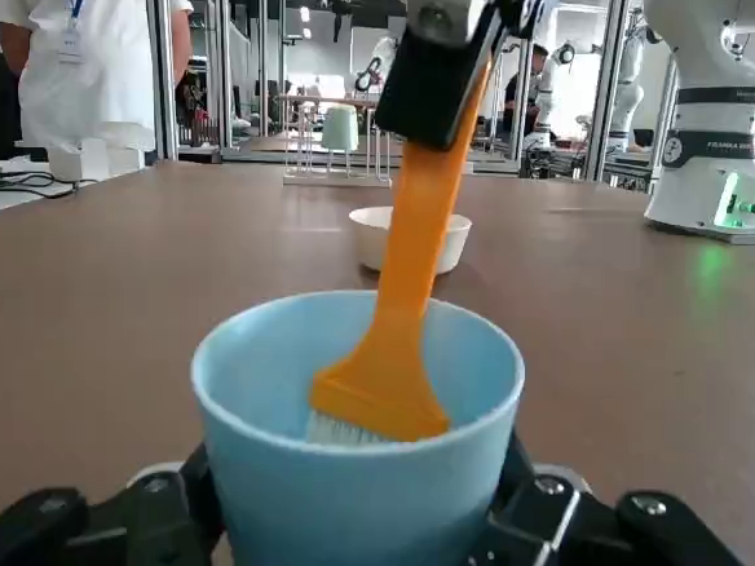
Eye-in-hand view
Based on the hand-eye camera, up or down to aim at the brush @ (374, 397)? Up
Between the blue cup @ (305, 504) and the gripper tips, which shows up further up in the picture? The gripper tips
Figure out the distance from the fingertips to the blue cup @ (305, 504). 65mm
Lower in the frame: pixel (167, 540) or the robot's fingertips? Pixel (167, 540)
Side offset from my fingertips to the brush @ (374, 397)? Right by 2mm
